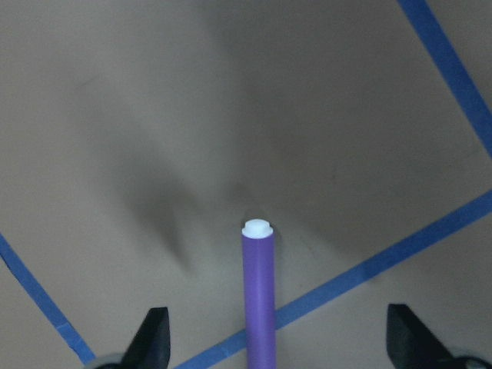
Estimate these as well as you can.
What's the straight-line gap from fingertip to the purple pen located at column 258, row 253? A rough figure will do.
3 centimeters
